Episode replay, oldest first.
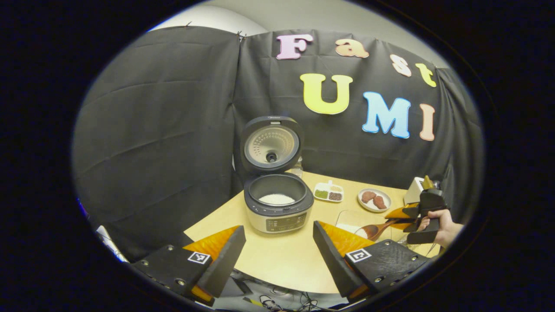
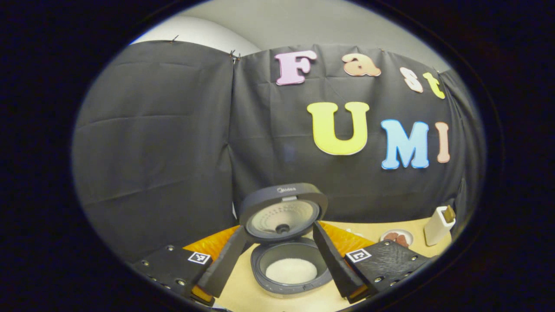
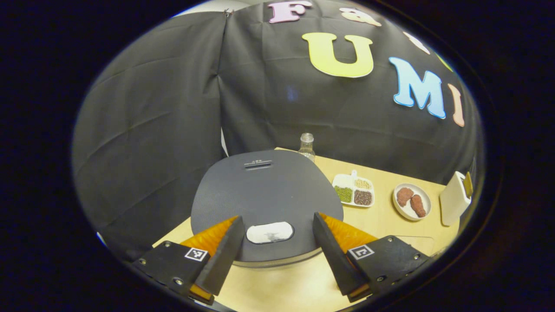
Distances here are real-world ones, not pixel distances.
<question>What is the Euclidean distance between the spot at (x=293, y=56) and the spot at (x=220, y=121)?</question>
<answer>Roughly 62.3 centimeters in a straight line.</answer>
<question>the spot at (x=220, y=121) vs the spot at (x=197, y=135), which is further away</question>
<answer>The spot at (x=220, y=121) is the more distant one.</answer>
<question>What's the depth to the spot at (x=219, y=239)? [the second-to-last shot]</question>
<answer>The camera is 10.2 centimeters from the spot at (x=219, y=239).</answer>
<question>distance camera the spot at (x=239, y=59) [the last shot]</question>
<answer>Depth: 58.4 centimeters.</answer>
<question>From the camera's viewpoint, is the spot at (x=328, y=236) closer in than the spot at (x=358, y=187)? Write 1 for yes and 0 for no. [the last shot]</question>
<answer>1</answer>
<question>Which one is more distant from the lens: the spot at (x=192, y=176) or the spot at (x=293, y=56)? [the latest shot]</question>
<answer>My answer is the spot at (x=192, y=176).</answer>
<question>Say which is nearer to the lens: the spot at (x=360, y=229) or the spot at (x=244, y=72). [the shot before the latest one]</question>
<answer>The spot at (x=360, y=229), I think.</answer>
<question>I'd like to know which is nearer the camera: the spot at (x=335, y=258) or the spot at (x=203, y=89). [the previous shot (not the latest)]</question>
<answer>It's the spot at (x=335, y=258).</answer>
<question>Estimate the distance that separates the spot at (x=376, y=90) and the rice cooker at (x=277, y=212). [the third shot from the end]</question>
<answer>Somewhere around 103.2 centimeters.</answer>
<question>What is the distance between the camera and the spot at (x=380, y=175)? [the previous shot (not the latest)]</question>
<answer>Roughly 66.7 centimeters from the viewpoint.</answer>
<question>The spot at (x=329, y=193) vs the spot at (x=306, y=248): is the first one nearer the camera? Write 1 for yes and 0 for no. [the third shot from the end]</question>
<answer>0</answer>
